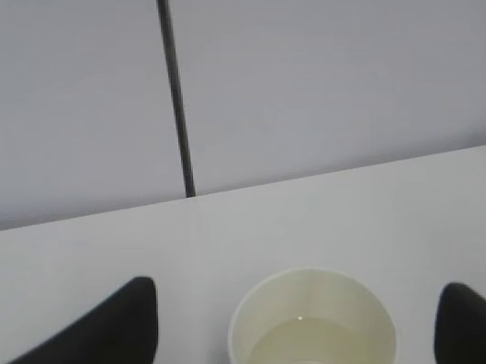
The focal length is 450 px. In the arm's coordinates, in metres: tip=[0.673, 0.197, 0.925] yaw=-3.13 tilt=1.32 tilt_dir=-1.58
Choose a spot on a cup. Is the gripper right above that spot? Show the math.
Cup: pixel (312, 336)
Where the gripper would land: below the image
Error right in the image ≈ 0.014 m
Error up in the image ≈ 0.072 m
Image right, in the arm's axes = (cos(yaw), sin(yaw)) = (cos(-3.13), sin(-3.13)) = (-1.000, -0.012)
Image up, in the arm's axes = (-sin(yaw), cos(yaw)) = (0.012, -1.000)
Move = error right × image right + error up × image up = 0.014 × (-1.000, -0.012) + 0.072 × (0.012, -1.000) = (-0.013, -0.072) m
Goal = tip + move = (0.673, 0.197) + (-0.013, -0.072) = (0.660, 0.125) m
Length of the move = √((-0.013)² + (-0.072)²) = 0.073 m
Lined up (within 0.02 m)? 0.073 ≥ 0.02, so no
